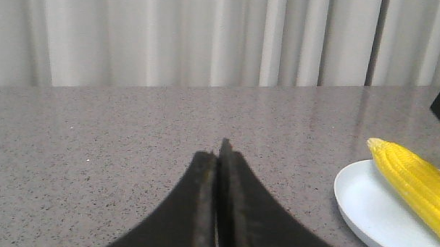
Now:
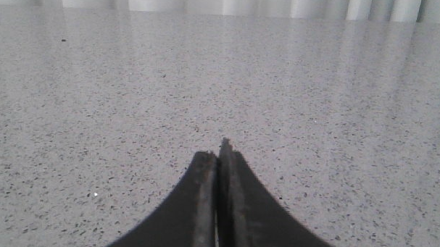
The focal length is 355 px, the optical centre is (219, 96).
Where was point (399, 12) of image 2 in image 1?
[301, 78]
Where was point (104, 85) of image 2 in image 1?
[27, 198]
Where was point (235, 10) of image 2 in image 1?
[159, 81]
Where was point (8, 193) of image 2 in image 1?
out of view
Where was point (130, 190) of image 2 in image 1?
out of view
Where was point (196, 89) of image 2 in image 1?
[119, 193]
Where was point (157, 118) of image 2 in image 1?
[81, 237]
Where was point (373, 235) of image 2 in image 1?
out of view
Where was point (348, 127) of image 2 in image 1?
hidden
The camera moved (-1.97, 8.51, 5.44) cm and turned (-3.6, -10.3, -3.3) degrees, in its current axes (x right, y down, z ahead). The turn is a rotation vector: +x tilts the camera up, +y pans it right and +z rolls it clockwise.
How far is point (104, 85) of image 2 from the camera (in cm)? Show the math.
In image 1: (27, 198)
Lens distortion: small
With the camera's turn undone = (27, 198) rotated by (3.6, 10.3, 3.3) degrees = (101, 159)
Disparity in y = 159 - 85 = 74 px
Pixels from centre = 159 - 96 = 63 px
Depth = (focal length × move down - pixels from centre × move ahead) / disparity = (355 × 8.51 - 63 × 5.44) / 74 = (3021.05 - 342.72) / 74 = 2678.33 / 74 = 36.2 cm
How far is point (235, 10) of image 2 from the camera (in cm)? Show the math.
In image 1: (159, 81)
Lens distortion: small
With the camera's turn undone = (159, 81) rotated by (3.6, 10.3, 3.3) degrees = (225, 57)
Disparity in y = 57 - 10 = 47 px
Pixels from centre = 57 - 96 = -39 px
Depth = (focal length × move down - pixels from centre × move ahead) / disparity = (355 × 8.51 - (-39) × 5.44) / 47 = (3021.05 - (-212.16)) / 47 = 3233.21 / 47 = 68.8 cm
